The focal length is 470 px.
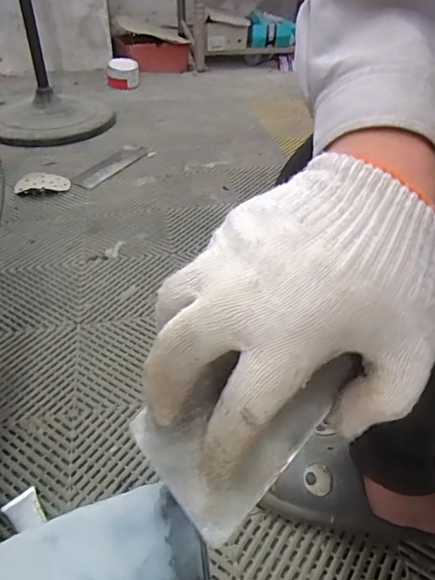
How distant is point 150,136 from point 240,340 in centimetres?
137.9

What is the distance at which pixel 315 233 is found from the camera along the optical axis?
210 mm

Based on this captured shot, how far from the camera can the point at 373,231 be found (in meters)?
0.21

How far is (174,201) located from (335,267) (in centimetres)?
100.5

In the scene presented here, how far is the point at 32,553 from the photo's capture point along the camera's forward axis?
20.3 centimetres

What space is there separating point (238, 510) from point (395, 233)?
15.1cm

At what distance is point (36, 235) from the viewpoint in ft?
3.42

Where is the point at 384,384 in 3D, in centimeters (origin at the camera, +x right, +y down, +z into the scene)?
(7.8, 4.4, 21.6)

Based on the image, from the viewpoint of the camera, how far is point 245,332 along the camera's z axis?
0.668 feet

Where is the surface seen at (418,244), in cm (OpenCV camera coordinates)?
(9.1, -2.0, 21.1)

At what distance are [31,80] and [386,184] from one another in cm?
179.7

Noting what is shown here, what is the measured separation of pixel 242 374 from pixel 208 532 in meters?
0.08

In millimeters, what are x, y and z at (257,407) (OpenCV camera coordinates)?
(17, 51, 200)

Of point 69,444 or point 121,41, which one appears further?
point 121,41

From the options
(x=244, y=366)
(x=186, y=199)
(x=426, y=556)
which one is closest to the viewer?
(x=244, y=366)

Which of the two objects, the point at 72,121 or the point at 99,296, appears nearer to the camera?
the point at 99,296

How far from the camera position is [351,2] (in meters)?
0.26

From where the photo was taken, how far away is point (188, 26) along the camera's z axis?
7.203 feet

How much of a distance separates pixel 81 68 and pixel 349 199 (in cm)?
186.8

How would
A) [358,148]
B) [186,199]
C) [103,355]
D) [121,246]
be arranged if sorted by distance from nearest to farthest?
[358,148], [103,355], [121,246], [186,199]

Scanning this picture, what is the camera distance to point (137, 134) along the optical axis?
1.46 meters

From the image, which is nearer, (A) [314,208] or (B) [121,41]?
(A) [314,208]

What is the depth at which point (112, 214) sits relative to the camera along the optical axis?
3.684 ft
